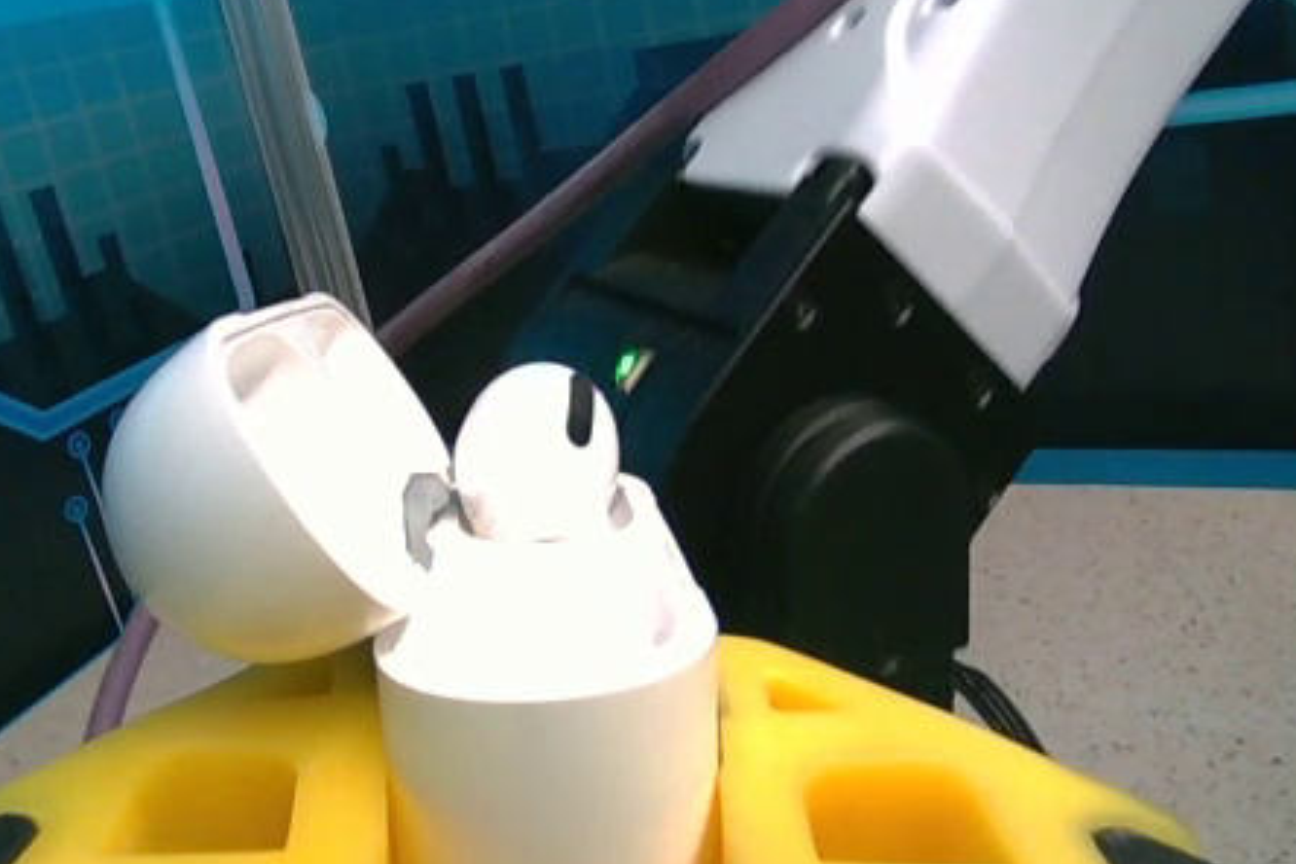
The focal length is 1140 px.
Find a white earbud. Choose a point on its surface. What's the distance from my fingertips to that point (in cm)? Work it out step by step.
Where the fingertips would meet: pixel (561, 701), depth: about 9.3 cm
White earbud: pixel (535, 448), depth: about 7.3 cm
Ahead = object depth - fingertip depth = 7.3 - 9.3 = -2.0 cm
Right of the fingertips: about -0.2 cm
Down from the fingertips: about -2.4 cm
Straight-line distance = sqrt(ahead^2 + right^2 + down^2) = sqrt((-2.0)^2 + (-0.2)^2 + (-2.4)^2) = 3.1 cm
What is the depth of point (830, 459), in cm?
15.1
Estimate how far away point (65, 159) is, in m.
0.77
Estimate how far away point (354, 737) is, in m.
0.07
